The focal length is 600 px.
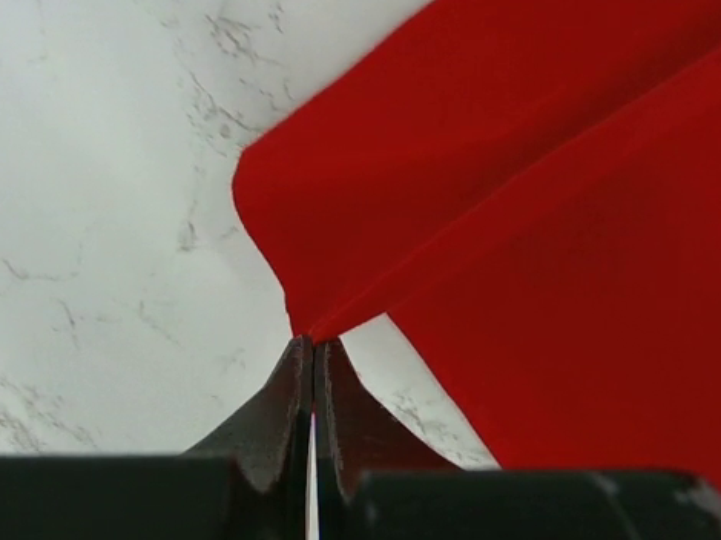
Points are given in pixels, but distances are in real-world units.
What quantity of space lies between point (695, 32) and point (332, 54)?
10.4 centimetres

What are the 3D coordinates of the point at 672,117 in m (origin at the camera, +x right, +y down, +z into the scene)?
(0.088, -0.043, 0.175)

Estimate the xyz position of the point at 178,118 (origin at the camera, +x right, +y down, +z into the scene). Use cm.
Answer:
(-6.6, -5.5, 21.6)

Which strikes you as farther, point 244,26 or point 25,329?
point 25,329

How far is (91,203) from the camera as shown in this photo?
234 millimetres

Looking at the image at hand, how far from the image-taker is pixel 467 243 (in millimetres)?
189

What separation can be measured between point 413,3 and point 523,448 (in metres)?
0.147

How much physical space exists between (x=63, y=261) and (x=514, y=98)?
0.614ft

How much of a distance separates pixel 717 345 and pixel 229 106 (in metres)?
0.173

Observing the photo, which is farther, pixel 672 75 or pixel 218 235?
pixel 218 235

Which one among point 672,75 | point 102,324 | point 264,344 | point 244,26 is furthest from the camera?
point 102,324

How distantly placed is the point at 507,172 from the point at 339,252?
0.060 metres

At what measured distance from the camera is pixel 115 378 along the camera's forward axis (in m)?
0.248

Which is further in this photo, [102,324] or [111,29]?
[102,324]

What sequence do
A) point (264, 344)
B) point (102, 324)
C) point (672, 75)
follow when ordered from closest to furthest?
point (672, 75) < point (264, 344) < point (102, 324)

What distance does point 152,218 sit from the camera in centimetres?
22.7

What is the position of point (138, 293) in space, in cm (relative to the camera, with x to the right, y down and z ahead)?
(-8.9, 1.0, 23.6)

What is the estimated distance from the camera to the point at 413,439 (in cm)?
8.7

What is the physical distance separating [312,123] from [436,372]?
3.68 inches

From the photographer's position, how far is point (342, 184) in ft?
0.653

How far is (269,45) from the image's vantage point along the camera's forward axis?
7.91 inches

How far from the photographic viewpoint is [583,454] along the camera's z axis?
7.80 inches

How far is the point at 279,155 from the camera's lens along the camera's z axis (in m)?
0.204
